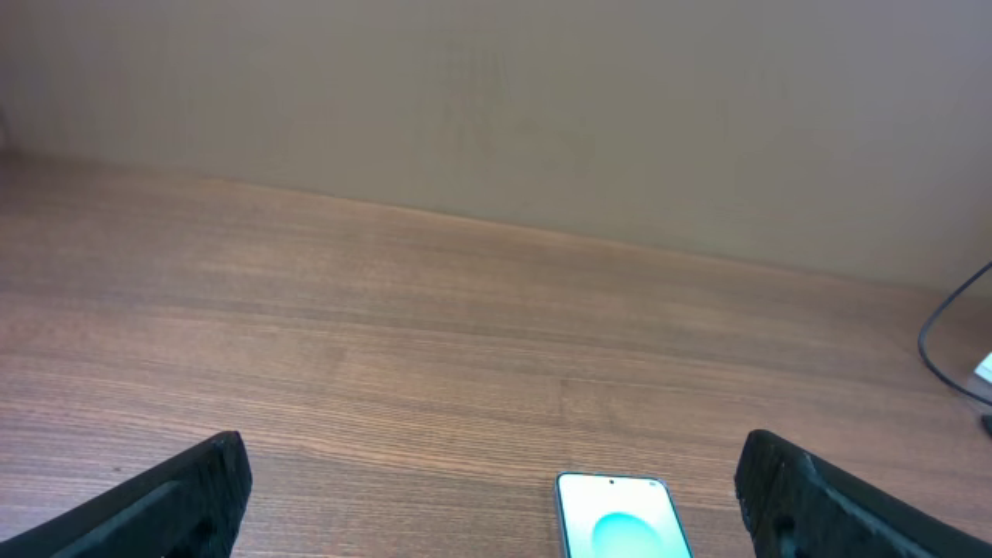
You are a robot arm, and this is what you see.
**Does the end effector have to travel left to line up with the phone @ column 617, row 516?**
No.

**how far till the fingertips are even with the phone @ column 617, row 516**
12.2 cm.

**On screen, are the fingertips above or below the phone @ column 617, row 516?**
Above.

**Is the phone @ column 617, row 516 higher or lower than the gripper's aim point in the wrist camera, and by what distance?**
16.9 cm down.

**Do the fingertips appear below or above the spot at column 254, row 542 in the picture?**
Above.

